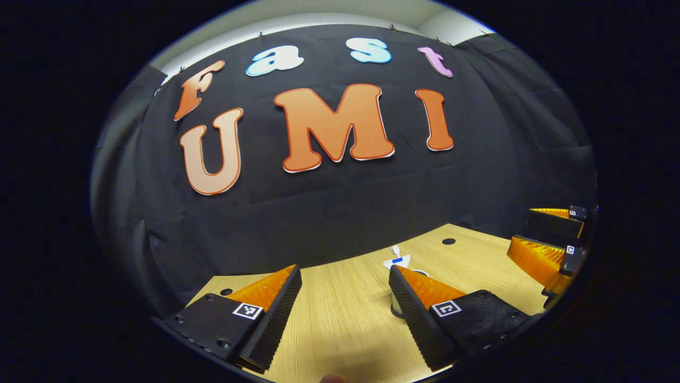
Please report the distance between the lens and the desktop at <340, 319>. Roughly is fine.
Roughly 36 cm from the viewpoint.
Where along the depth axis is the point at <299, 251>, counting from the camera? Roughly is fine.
It's 62 cm away.
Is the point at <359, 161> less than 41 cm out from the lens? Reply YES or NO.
NO
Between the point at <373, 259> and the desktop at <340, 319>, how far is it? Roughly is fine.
Looks like 35 cm.
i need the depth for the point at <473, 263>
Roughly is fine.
Looks like 44 cm.
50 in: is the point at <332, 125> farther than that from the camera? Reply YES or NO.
NO
